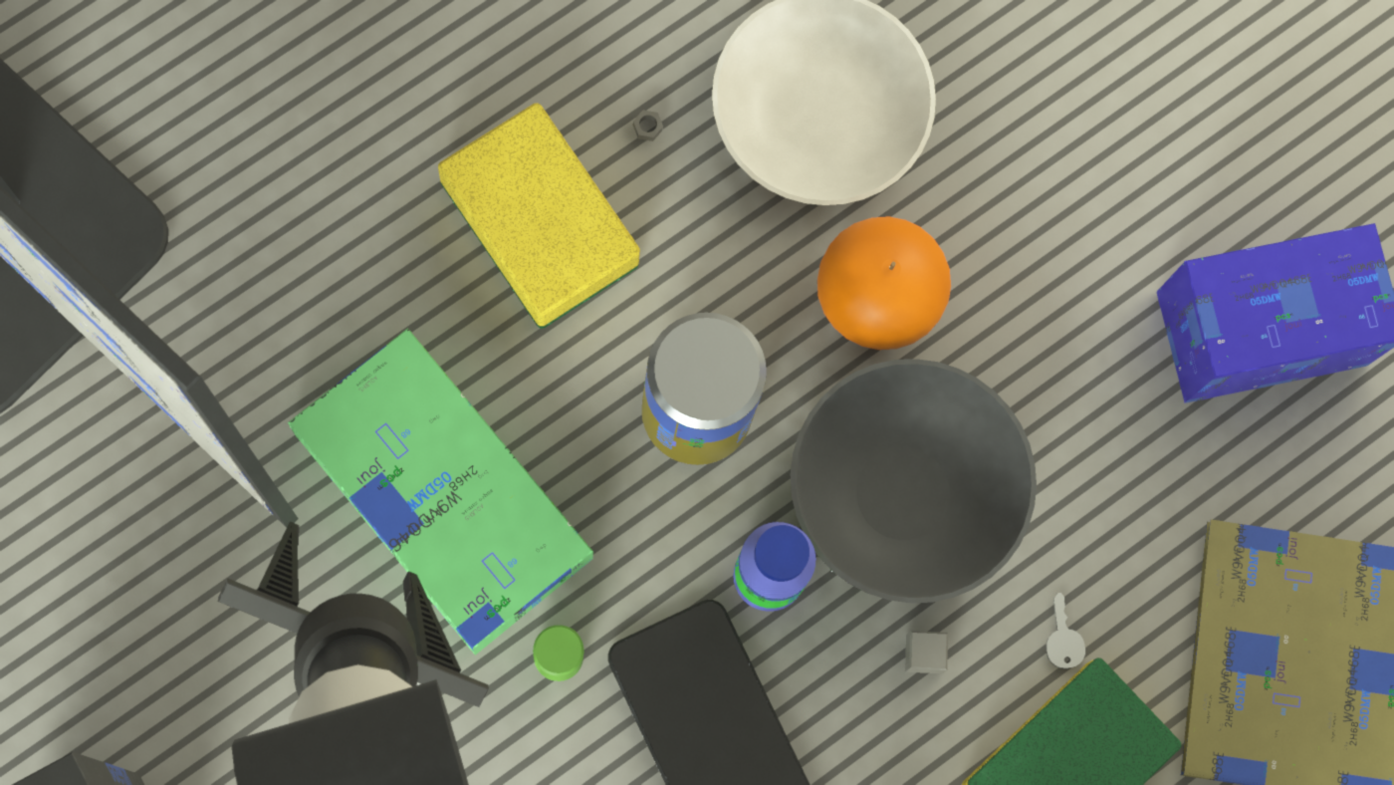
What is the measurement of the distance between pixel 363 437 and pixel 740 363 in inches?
9.12

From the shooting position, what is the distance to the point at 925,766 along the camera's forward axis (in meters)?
1.498

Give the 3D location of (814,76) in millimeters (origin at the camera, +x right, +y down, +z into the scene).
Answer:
(72, -194, 1576)

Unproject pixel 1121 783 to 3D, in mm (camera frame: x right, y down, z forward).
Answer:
(244, 224, 1473)

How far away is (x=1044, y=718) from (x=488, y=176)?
1.488ft

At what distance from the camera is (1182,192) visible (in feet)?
5.171

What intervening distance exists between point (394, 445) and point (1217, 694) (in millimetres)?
502

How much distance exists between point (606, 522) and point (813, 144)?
0.867ft

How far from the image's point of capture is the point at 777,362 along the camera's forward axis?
154.3cm

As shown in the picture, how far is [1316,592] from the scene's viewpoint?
152.0 centimetres

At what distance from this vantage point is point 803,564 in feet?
4.652

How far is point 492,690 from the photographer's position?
149.5 cm

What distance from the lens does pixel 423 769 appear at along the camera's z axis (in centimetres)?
100.8

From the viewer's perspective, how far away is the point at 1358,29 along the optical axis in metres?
1.603
